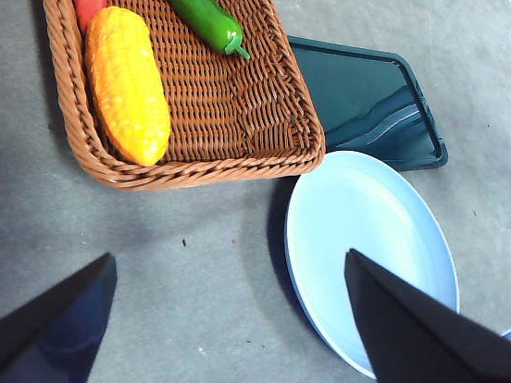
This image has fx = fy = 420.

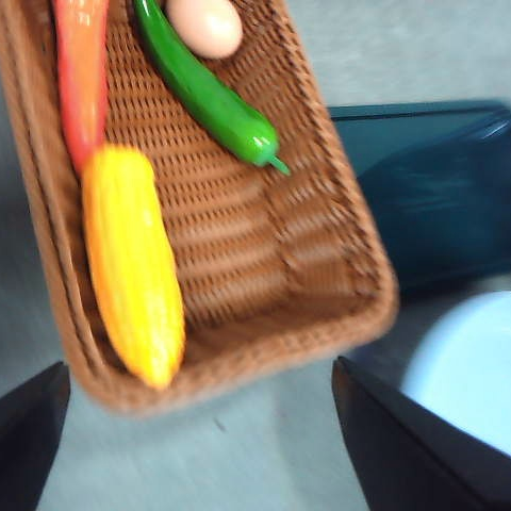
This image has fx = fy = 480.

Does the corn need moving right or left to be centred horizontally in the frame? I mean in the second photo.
Right.
